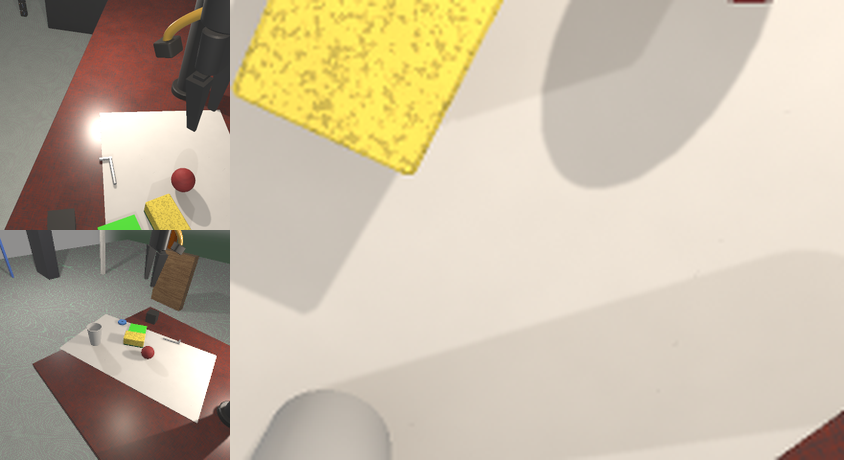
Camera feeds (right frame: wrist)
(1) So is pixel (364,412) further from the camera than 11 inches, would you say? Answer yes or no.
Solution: Yes
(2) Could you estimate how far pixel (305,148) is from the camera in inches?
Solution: Depth: 16.5 inches.
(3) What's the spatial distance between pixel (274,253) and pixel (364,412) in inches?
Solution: Straight line: 2.7 inches.
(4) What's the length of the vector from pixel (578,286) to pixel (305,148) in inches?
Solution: Looks like 4.3 inches.
